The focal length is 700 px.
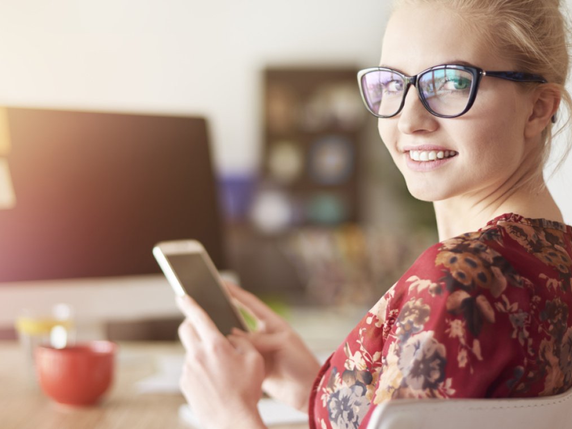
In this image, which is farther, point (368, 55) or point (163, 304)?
point (368, 55)

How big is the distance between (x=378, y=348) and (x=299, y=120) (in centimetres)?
594

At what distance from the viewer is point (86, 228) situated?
60.3 inches

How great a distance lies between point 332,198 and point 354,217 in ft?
0.91

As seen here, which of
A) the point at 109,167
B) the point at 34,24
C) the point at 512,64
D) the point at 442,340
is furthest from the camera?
the point at 34,24

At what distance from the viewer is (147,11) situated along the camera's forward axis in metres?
6.48

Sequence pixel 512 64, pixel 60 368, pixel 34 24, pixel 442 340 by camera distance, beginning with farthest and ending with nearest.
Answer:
1. pixel 34 24
2. pixel 60 368
3. pixel 512 64
4. pixel 442 340

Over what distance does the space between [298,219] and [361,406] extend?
19.2ft

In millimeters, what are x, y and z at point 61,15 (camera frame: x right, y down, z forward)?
(-2011, -1782, 6269)

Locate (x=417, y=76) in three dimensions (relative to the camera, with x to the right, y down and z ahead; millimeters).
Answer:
(149, -156, 797)

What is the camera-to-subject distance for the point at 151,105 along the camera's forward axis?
659 centimetres

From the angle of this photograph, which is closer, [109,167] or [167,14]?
[109,167]

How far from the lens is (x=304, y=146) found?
663 cm

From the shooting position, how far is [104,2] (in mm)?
6436

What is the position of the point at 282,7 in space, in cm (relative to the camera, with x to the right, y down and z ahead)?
(-4, -198, 672)

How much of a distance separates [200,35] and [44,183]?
17.6ft

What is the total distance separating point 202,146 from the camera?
1.69m

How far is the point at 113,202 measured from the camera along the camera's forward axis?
157cm

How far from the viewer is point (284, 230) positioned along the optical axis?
21.6 ft

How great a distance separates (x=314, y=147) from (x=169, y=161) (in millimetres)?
5069

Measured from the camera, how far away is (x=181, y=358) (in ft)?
5.32

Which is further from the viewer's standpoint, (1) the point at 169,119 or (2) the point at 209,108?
(2) the point at 209,108

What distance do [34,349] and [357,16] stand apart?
5.89m
